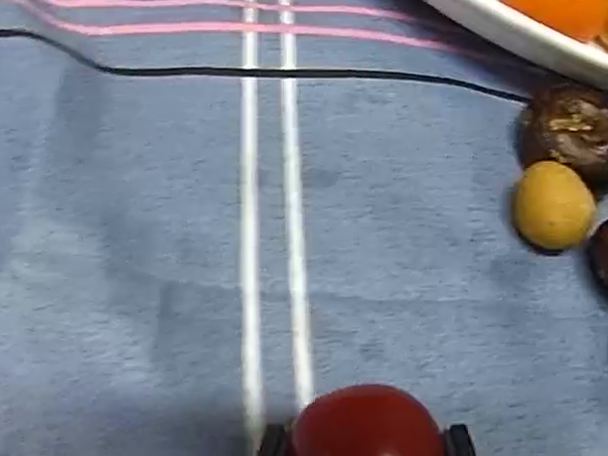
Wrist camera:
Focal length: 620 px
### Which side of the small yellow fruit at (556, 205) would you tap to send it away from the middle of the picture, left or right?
left

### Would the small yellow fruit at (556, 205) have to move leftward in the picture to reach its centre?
yes

